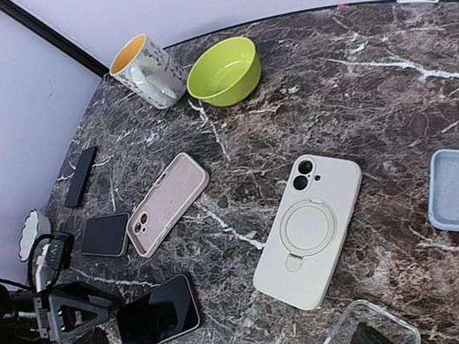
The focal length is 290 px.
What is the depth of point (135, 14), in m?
0.540
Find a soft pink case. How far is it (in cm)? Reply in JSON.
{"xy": [183, 181], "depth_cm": 40.0}
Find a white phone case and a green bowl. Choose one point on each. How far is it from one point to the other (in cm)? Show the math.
White phone case: pixel (303, 247), depth ≈ 26.8 cm
Green bowl: pixel (226, 73), depth ≈ 41.3 cm
Offset across the image ≈ 24.9 cm
Depth offset = 41.3 - 26.8 = 14.5 cm
Total distance = √(offset across the image² + depth offset²) = √(24.9² + 14.5²) = 28.8 cm
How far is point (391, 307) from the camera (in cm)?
21.4
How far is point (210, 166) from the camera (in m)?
0.386
